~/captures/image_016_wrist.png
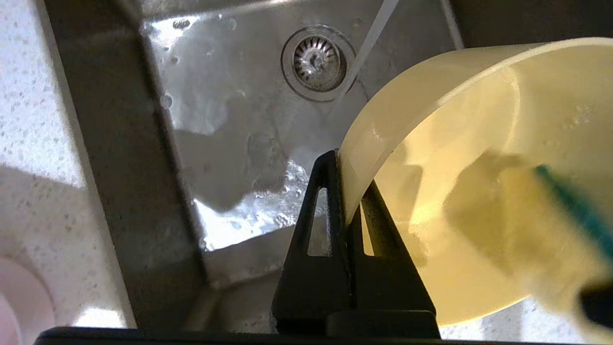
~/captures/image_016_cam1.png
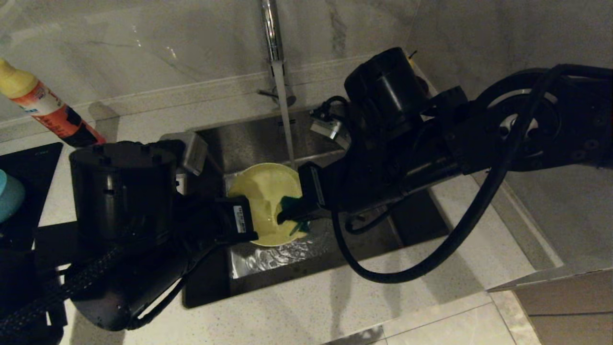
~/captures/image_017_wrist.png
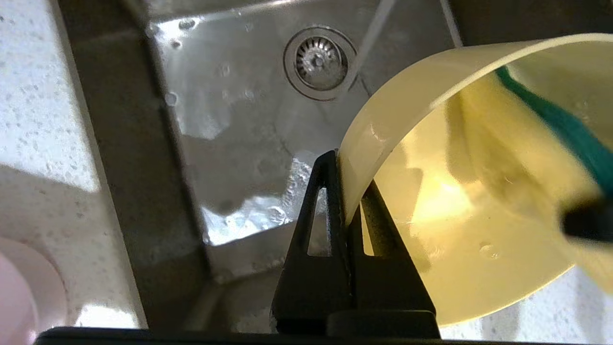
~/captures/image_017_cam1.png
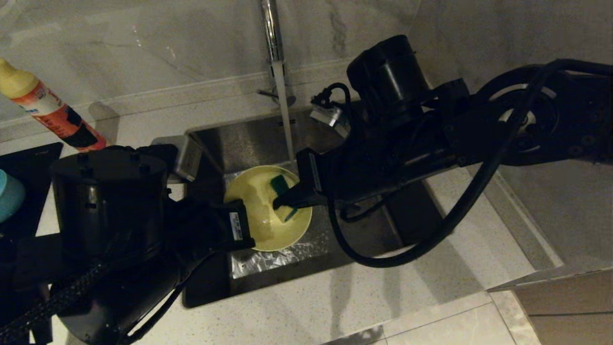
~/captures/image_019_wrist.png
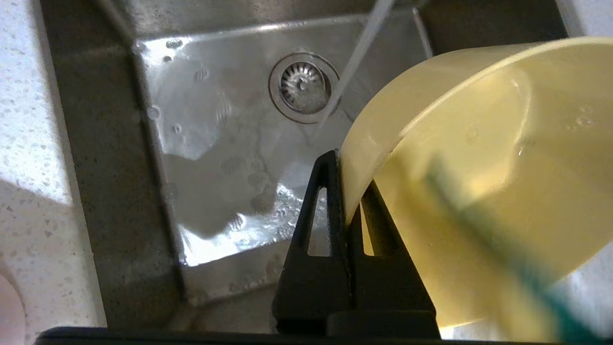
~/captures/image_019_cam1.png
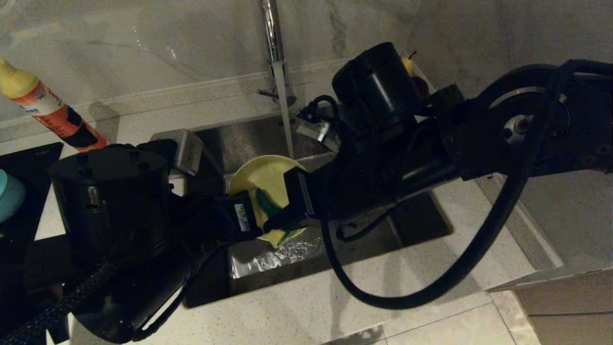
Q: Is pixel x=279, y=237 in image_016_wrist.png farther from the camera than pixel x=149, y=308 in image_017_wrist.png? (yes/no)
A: yes
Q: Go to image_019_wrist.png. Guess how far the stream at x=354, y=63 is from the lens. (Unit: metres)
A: 0.516 m
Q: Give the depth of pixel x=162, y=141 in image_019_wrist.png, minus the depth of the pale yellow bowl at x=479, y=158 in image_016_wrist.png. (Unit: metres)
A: 0.280 m
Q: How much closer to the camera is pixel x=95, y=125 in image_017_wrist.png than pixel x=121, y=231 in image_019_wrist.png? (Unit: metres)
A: 0.047 m
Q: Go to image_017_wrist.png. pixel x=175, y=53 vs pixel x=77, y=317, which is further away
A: pixel x=175, y=53
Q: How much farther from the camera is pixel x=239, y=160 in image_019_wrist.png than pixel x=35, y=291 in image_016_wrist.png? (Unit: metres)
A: 0.274 m
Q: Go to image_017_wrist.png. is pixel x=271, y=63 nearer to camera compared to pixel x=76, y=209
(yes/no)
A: no
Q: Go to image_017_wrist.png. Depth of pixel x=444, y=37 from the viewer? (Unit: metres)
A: 0.502 m
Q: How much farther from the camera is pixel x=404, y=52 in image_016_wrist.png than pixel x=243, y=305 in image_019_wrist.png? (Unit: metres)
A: 0.092 m
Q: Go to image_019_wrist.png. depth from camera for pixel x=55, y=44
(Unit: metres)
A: 0.238 m
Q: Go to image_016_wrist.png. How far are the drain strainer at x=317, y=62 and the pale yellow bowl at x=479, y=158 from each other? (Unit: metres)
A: 0.362 m
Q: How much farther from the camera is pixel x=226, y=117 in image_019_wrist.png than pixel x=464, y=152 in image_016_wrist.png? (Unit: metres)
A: 0.303 m
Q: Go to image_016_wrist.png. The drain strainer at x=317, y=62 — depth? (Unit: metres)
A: 0.475 m
